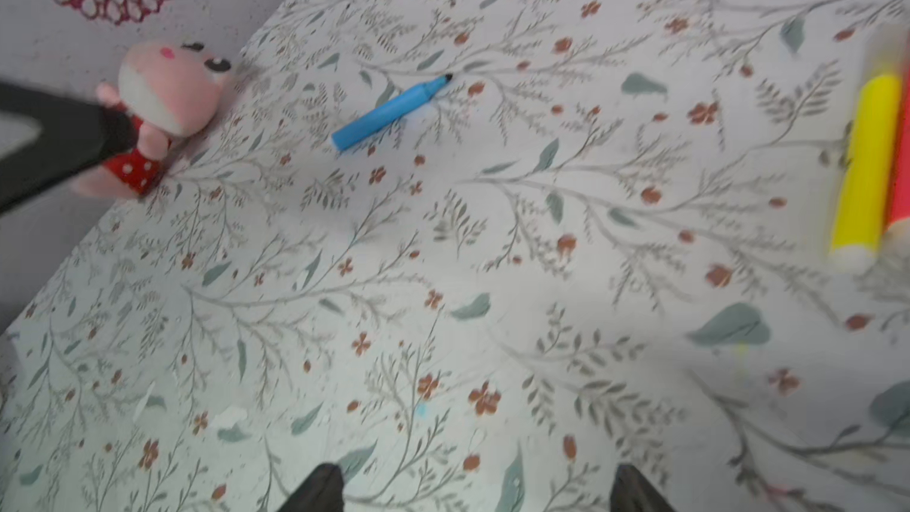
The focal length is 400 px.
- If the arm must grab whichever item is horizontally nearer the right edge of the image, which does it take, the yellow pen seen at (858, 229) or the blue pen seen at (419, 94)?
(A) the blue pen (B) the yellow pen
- (B)
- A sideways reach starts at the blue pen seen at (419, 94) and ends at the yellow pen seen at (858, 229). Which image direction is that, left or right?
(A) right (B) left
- (A)
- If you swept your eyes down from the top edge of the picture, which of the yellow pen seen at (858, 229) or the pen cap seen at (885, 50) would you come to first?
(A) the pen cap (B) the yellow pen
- (A)
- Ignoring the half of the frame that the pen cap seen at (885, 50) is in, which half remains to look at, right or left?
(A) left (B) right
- (A)
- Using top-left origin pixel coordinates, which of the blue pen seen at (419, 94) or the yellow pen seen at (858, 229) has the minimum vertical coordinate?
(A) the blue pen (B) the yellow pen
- (A)
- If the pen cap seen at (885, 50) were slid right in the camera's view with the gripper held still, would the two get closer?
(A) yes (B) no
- (B)
